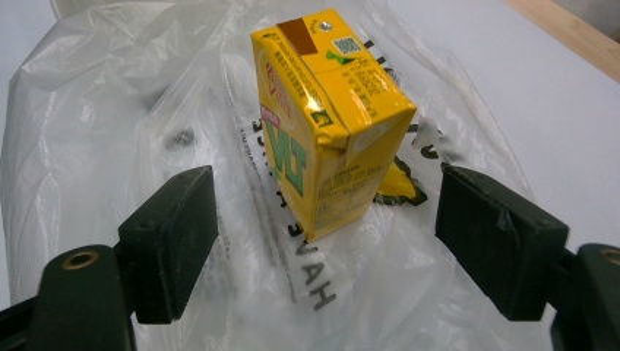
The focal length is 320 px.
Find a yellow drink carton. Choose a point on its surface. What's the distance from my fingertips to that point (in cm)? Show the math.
Where the fingertips would meet: at (334, 199), depth ≈ 11.2 cm
Yellow drink carton: at (337, 110), depth ≈ 11.0 cm
Ahead = object depth - fingertip depth = 11.0 - 11.2 = -0.2 cm
Right of the fingertips ≈ 0.1 cm
Down from the fingertips ≈ -3.1 cm
Distance = sqrt(ahead^2 + right^2 + down^2) = sqrt((-0.2)^2 + 0.1^2 + (-3.1)^2) = 3.1 cm
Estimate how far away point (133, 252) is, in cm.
6.8
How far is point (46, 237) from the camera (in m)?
0.13
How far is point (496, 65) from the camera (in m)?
0.28
